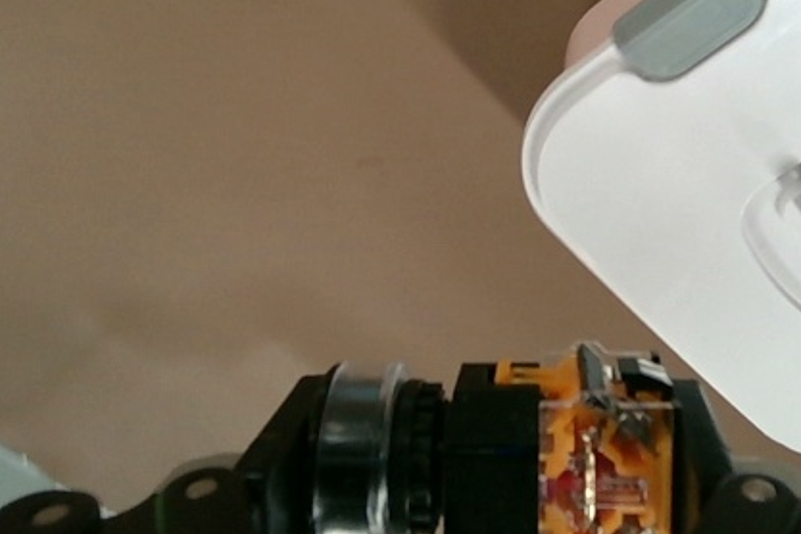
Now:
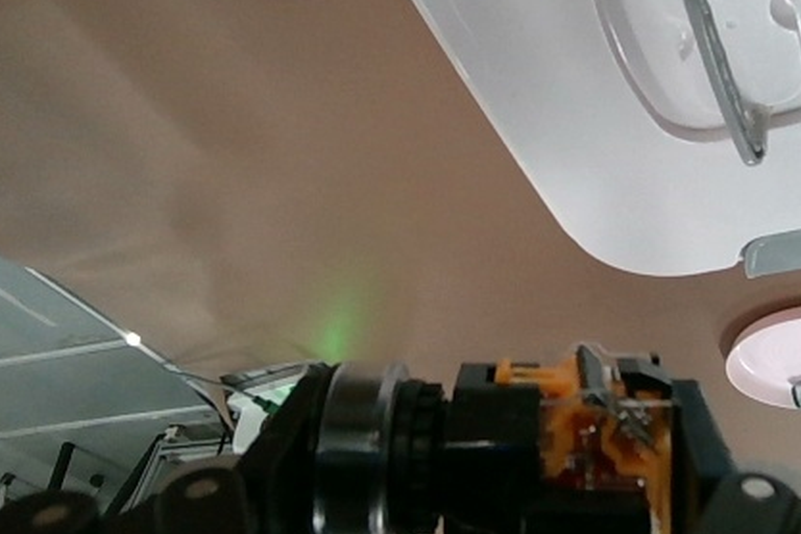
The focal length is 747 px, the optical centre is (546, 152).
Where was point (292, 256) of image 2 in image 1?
hidden
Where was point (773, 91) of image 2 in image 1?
out of view
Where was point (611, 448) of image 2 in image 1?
moved
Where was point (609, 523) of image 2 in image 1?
moved
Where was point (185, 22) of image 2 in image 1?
[389, 331]
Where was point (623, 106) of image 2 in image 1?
[793, 323]
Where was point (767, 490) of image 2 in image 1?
on the gripper
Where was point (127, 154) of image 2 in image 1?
hidden
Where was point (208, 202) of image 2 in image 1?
hidden
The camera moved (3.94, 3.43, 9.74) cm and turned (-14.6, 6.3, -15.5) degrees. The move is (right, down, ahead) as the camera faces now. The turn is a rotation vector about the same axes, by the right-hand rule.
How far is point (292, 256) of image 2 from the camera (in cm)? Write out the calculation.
Same point in image 1: hidden, so can't triangulate
Estimated depth: about 71.0 cm
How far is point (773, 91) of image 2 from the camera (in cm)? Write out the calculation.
Same point in image 1: out of view, so can't triangulate
Estimated depth: about 32.1 cm
